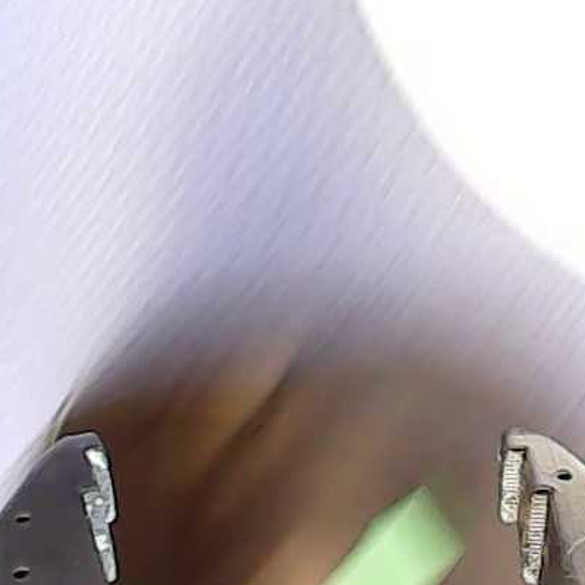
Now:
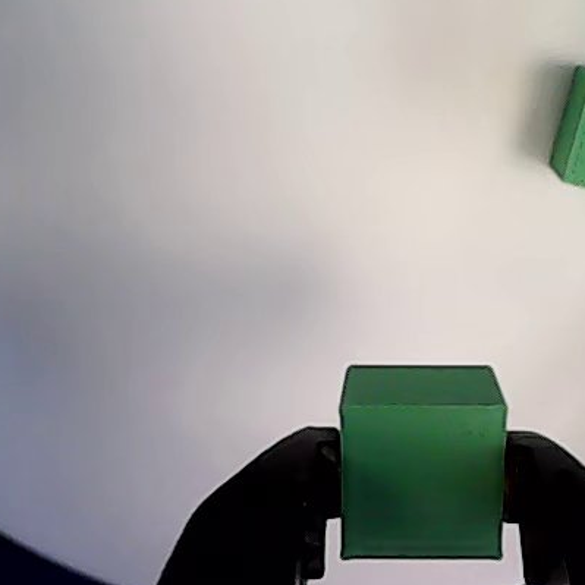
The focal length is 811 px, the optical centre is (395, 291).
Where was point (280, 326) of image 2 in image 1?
out of view
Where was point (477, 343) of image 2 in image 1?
out of view
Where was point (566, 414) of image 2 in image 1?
out of view
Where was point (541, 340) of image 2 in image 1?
out of view
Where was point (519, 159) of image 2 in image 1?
out of view
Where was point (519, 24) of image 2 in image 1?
out of view
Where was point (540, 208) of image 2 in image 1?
out of view
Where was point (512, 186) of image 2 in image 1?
out of view
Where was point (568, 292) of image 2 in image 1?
out of view
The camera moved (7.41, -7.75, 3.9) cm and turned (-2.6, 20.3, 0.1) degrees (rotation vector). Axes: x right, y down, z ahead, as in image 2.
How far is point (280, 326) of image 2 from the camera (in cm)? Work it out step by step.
Same point in image 1: out of view, so can't triangulate
Estimated depth ~ 17.4 cm
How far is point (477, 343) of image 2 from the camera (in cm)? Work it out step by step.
Same point in image 1: out of view, so can't triangulate
Estimated depth ~ 17.3 cm
